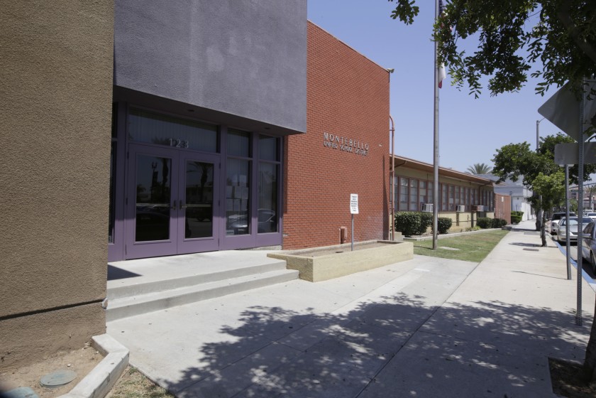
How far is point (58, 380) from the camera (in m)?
3.44
